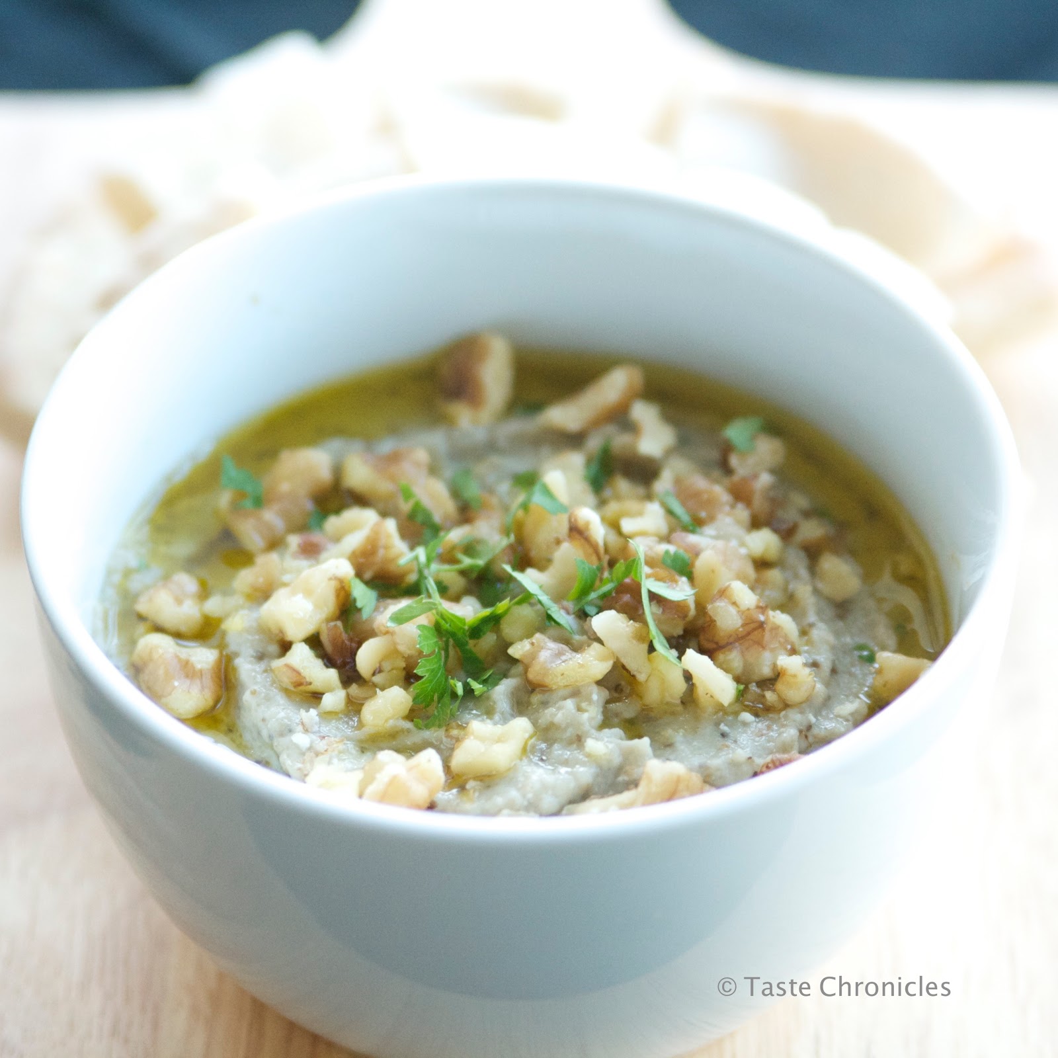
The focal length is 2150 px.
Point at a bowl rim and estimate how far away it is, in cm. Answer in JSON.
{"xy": [555, 826], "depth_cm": 22.8}
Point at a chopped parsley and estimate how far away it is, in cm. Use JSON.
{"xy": [658, 590], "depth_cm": 28.1}
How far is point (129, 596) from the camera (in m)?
0.301
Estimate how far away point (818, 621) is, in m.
0.292
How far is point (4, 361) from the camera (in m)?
0.370
